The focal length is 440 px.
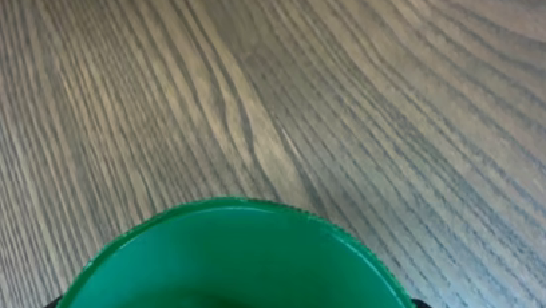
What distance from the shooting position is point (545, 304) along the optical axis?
14.4 cm

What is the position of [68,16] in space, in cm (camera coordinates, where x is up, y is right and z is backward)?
(6.4, -9.6, -19.8)

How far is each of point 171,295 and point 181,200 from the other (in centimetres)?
9.4

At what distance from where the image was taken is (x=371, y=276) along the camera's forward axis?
0.07 m

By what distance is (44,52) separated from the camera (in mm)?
193

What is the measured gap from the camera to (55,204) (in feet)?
0.55

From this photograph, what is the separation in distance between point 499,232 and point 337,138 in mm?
64

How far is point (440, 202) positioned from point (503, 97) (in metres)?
0.05

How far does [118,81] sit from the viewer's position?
0.18m

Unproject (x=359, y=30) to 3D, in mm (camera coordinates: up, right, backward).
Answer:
(51, 35, -183)

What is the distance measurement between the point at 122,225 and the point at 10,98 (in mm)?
82

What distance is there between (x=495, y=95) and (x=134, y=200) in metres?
0.14

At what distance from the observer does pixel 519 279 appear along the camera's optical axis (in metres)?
0.15

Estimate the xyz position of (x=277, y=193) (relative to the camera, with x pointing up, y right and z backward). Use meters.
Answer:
(-0.015, 0.001, -0.162)

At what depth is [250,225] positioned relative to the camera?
7.3 centimetres

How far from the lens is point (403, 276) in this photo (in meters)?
0.15

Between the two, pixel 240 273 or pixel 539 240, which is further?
pixel 539 240

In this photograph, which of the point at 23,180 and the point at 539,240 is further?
the point at 23,180

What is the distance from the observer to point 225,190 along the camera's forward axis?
16.4 centimetres

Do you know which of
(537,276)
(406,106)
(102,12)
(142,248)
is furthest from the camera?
(102,12)

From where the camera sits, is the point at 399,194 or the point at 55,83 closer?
the point at 399,194

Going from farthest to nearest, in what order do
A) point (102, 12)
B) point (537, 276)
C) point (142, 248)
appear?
point (102, 12), point (537, 276), point (142, 248)

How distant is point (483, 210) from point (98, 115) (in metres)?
0.15
